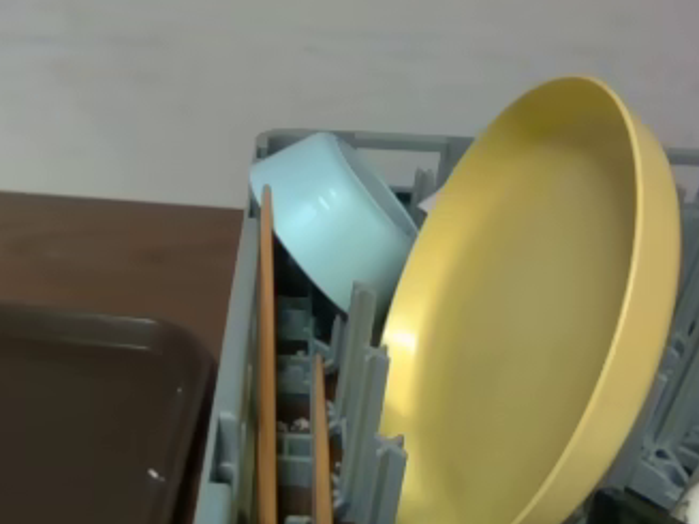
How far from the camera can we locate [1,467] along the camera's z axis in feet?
1.015

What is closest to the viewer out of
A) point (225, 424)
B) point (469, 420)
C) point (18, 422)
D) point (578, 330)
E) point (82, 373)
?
point (225, 424)

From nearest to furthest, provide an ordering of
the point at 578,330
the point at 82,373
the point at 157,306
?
the point at 578,330 < the point at 82,373 < the point at 157,306

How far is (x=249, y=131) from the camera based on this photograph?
0.579m

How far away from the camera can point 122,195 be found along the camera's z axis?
600 millimetres

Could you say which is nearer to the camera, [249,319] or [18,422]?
[249,319]

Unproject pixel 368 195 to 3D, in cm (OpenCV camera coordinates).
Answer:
(0.8, -3.4, 36.8)

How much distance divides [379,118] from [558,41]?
0.469 feet

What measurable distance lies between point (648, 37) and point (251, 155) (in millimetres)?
312

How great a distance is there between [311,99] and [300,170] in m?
0.213

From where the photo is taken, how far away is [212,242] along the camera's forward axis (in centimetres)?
55.4

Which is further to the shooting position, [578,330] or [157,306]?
[157,306]

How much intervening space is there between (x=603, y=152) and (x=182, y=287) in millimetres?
312

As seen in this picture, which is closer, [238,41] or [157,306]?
[157,306]

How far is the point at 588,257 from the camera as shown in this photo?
0.850ft

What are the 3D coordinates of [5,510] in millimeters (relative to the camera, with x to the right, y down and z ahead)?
(-155, 113, 288)

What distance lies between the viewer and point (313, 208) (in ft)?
1.185

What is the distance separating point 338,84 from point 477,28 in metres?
0.111

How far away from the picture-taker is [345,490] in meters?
0.315

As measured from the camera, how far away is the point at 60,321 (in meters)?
0.414

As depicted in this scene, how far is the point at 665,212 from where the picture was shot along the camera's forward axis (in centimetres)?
20.2

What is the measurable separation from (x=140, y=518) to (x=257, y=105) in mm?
367

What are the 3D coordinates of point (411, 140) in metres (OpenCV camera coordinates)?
(0.041, -0.085, 0.509)
